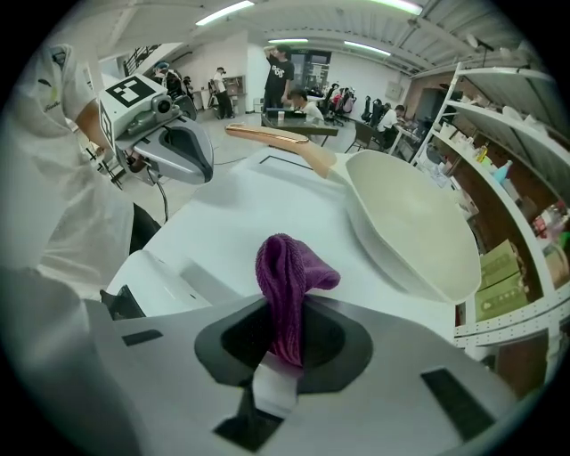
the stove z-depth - not in frame
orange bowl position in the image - not in this picture
camera range to the spot at (342,145) - 245.1 centimetres
nearest to cam (the cloth|the spot at (383,132)) - the cloth
